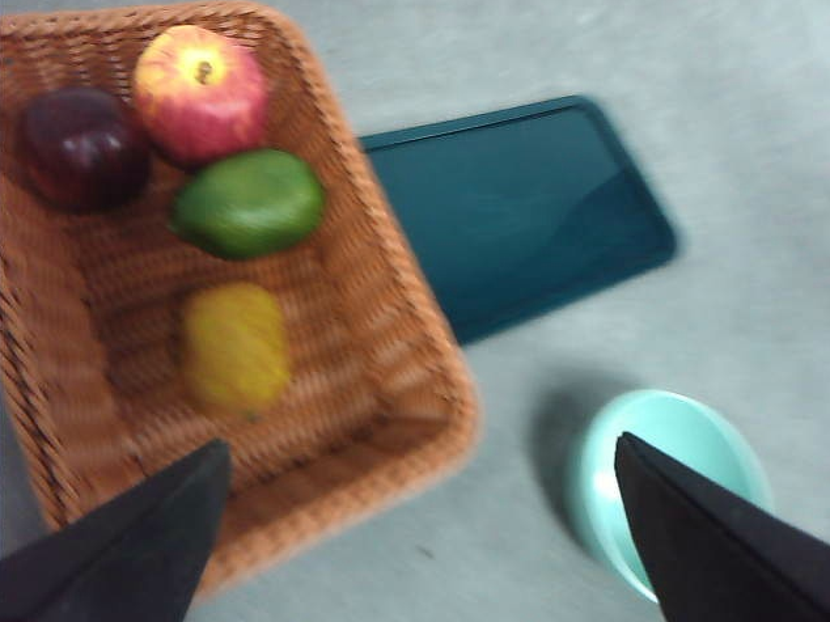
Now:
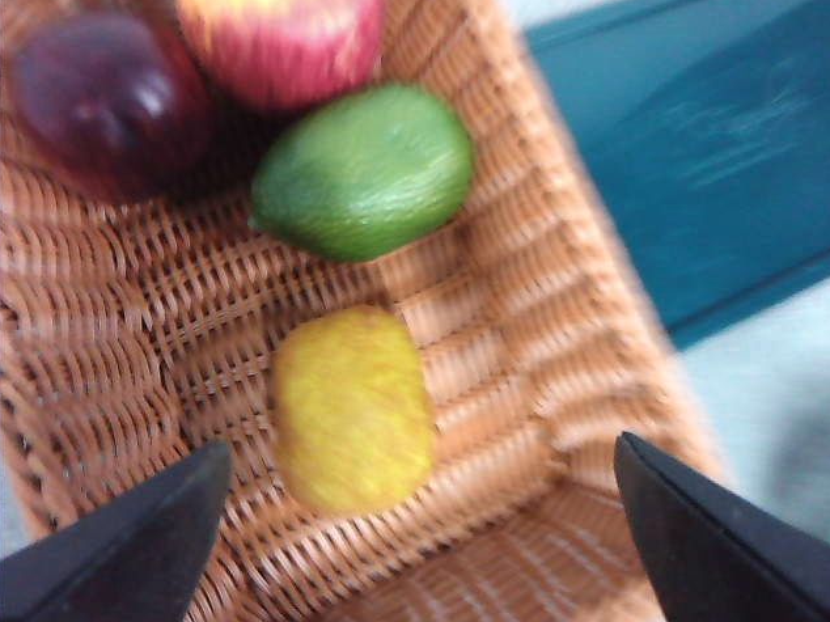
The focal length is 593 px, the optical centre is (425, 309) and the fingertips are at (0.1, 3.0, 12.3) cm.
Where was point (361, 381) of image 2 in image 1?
[243, 321]
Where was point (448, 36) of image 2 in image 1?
[309, 125]
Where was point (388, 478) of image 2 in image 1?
[258, 382]
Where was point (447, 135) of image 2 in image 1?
[305, 179]
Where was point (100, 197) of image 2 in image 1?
[64, 208]
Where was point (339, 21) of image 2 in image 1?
[238, 105]
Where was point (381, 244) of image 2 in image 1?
[261, 245]
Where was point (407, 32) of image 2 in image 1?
[284, 124]
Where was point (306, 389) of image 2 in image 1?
[205, 325]
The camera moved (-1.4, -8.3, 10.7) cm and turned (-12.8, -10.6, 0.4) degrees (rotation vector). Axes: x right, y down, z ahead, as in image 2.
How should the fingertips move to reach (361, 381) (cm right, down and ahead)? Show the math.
Same point in image 1: (243, 321)
Lens distortion: small
Corrected for the turn = (243, 321) rotated by (12.8, 10.6, -0.4) degrees = (355, 189)
Shift in y = 189 - 381 = -192 px
Pixels from centre = 189 - 309 = -120 px
Depth = (focal length * move down - pixels from centre * move ahead) / shift = (593 * (-8.3) - (-120) * 10.7) / (-192) = (-4921.9 - (-1284)) / (-192) = -3637.9 / (-192) = 18.9 cm
Right of the camera = (x - centre x) * depth / focal length = (361 - 425) * 18.9 / 593 = -2.0 cm
Down from the camera = (y - centre y) * depth / focal length = (381 - 309) * 18.9 / 593 = 2.3 cm
Offset = (right, down, depth) - fingertips = (-2.0, 2.3, 18.9) - (0.1, 3.0, 12.3) = (-2.1, -0.7, 6.6) cm
Between the fingers? no
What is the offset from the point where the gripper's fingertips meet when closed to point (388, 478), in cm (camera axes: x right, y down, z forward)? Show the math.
Same point in image 1: (258, 382)
Lens distortion: small
Corrected for the turn = (258, 382) rotated by (12.8, 10.6, -0.4) degrees = (372, 249)
Shift in y = 249 - 478 = -229 px
Pixels from centre = 249 - 309 = -60 px
Depth = (focal length * move down - pixels from centre * move ahead) / shift = (593 * (-8.3) - (-60) * 10.7) / (-229) = (-4921.9 - (-642)) / (-229) = -4279.9 / (-229) = 18.7 cm
Right of the camera = (x - centre x) * depth / focal length = (388 - 425) * 18.7 / 593 = -1.2 cm
Down from the camera = (y - centre y) * depth / focal length = (478 - 309) * 18.7 / 593 = 5.3 cm
Offset = (right, down, depth) - fingertips = (-1.2, 5.3, 18.7) - (0.1, 3.0, 12.3) = (-1.3, 2.3, 6.4) cm
Between the fingers? no
